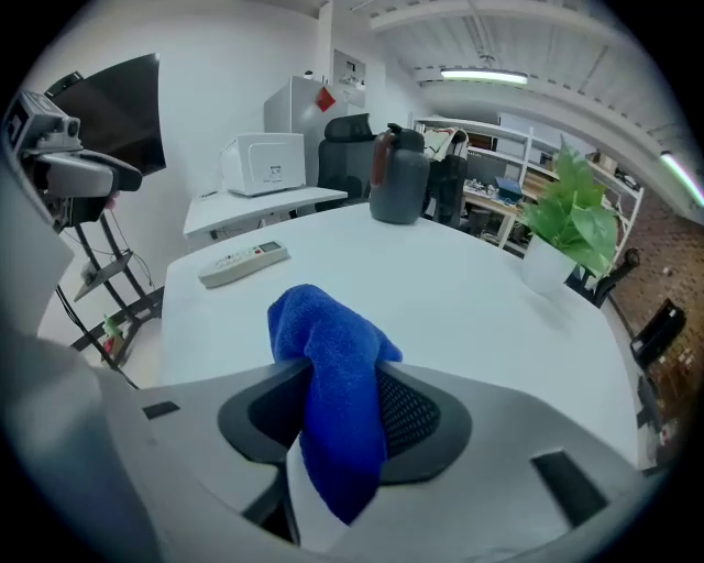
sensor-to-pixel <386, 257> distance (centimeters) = 25.1
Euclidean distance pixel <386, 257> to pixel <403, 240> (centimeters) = 8.6
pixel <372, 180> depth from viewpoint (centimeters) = 30.1
